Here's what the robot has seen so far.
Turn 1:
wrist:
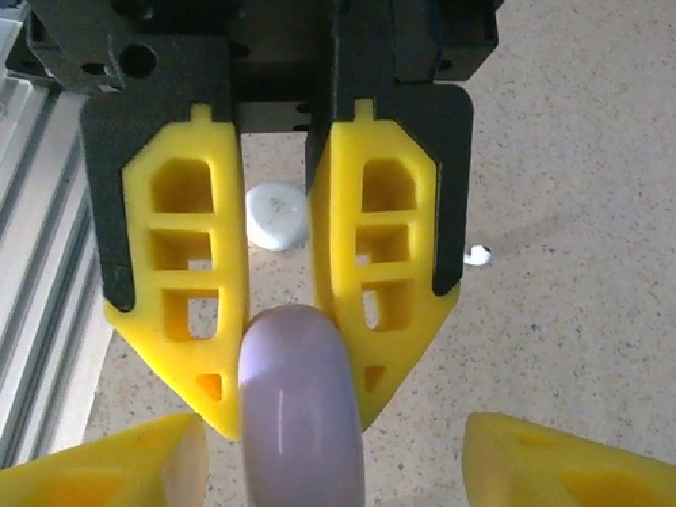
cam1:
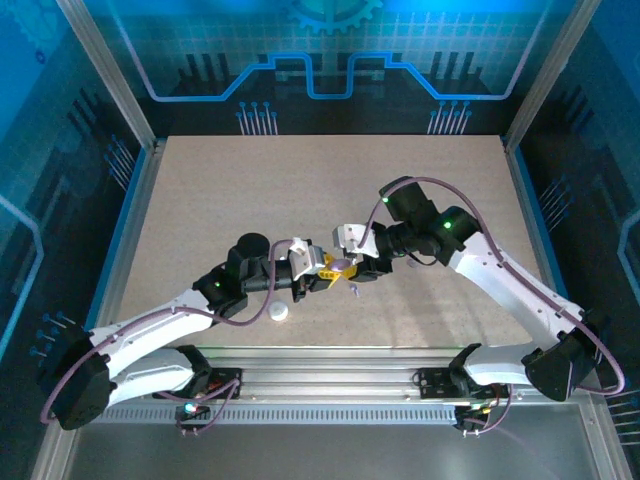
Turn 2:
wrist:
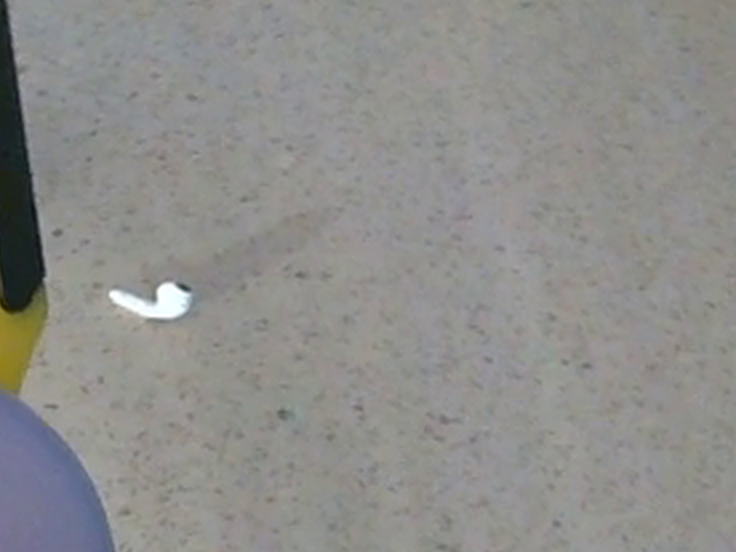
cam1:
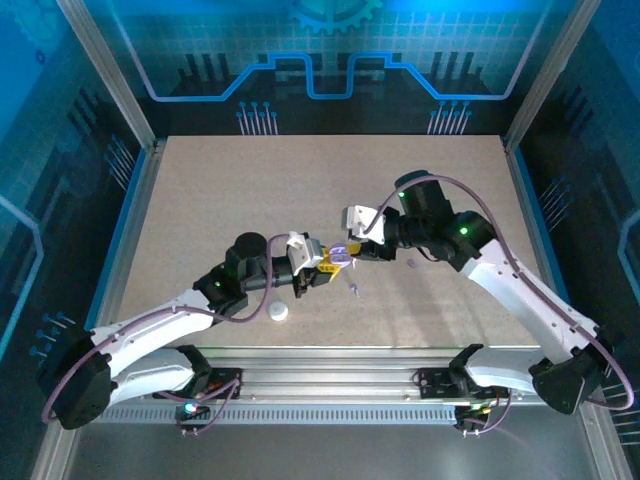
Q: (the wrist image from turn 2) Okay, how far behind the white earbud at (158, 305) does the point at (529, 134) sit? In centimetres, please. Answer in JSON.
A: {"result_cm": 14.2}
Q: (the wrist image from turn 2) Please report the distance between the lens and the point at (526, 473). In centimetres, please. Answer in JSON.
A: {"result_cm": 45.5}
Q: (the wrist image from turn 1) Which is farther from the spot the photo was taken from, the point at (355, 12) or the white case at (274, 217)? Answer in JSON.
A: {"result": "white case at (274, 217)"}
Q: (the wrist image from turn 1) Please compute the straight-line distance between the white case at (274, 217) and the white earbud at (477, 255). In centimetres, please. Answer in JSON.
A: {"result_cm": 14.7}
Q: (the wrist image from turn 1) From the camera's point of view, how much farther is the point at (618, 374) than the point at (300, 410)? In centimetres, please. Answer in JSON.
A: {"result_cm": 29.1}
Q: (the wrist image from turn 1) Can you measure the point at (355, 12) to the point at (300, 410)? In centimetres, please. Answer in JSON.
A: {"result_cm": 6.8}
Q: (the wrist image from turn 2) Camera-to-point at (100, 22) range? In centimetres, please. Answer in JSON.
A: {"result_cm": 46.0}
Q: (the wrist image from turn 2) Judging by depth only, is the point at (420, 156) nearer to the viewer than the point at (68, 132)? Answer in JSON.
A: {"result": false}
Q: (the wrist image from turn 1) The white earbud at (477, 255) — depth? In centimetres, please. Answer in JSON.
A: {"result_cm": 38.1}
